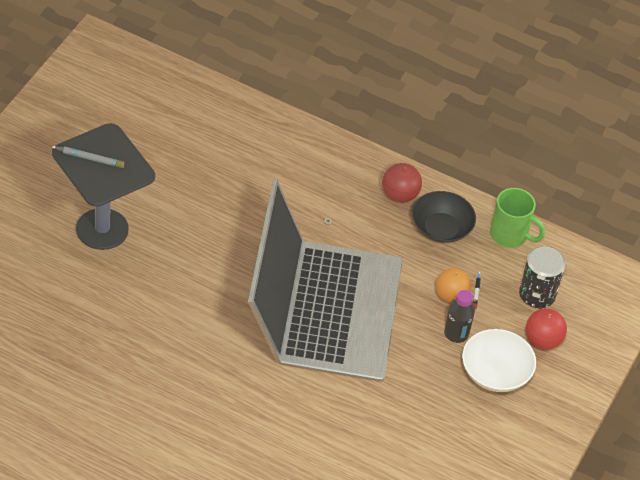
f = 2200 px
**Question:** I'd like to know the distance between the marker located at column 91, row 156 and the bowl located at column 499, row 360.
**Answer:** I'd say 0.87 m.

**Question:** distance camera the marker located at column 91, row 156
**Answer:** About 4.16 m from the camera.

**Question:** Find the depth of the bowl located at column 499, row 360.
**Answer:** Looks like 4.20 m.

